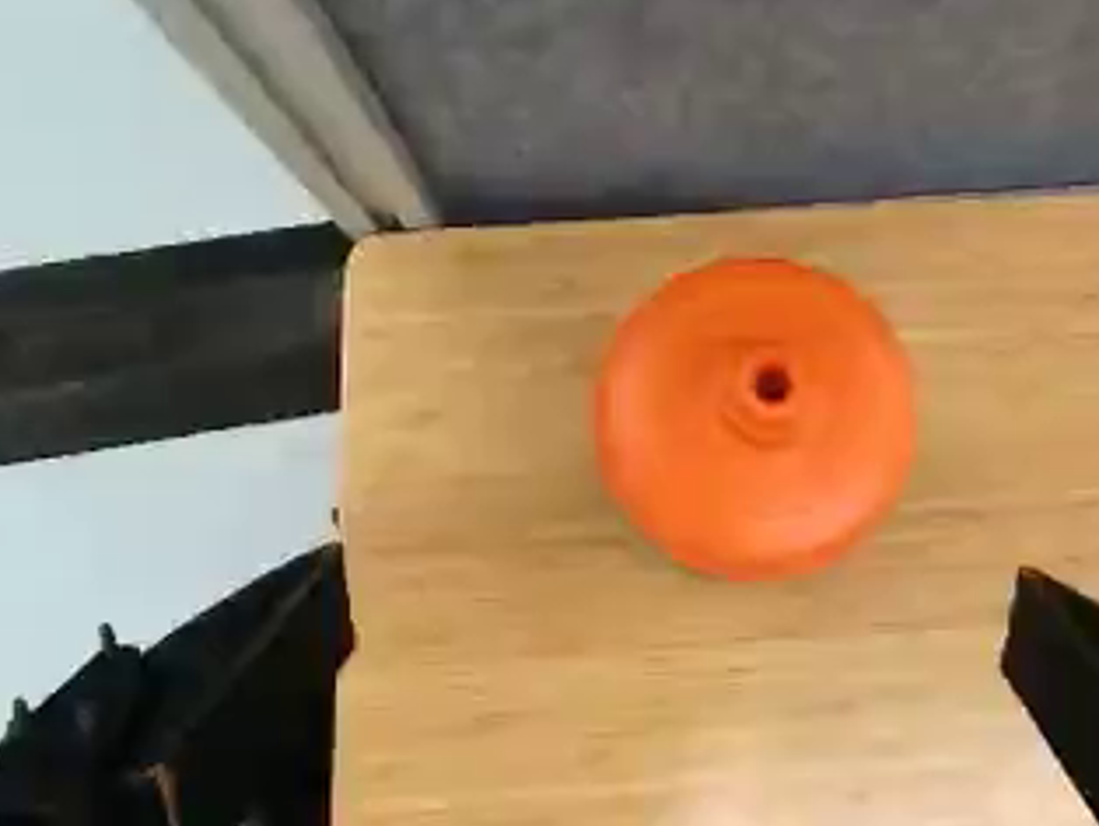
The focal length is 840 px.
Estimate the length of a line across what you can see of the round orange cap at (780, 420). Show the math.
Actual size ≈ 6.6 cm
Edge pixels: (593, 420), (911, 420)
Size in the image = 911 - 593 = 318 px
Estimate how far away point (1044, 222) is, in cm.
39.5
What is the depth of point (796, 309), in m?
0.17
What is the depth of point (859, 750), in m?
0.34
